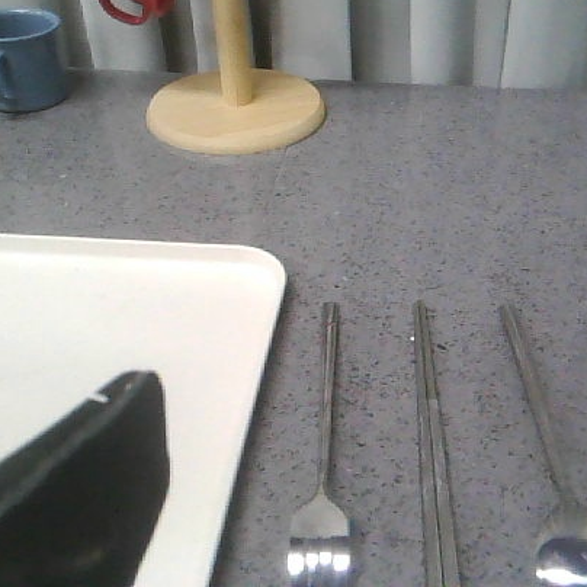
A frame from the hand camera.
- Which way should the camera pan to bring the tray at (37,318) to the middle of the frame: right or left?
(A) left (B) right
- A
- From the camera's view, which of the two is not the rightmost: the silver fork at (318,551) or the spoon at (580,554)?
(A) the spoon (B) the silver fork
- B
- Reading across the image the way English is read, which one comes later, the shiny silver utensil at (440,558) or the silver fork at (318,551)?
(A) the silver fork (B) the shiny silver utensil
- B
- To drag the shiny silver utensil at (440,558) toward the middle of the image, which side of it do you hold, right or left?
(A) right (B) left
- B
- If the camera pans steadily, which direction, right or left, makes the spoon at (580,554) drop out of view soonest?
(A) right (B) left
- B
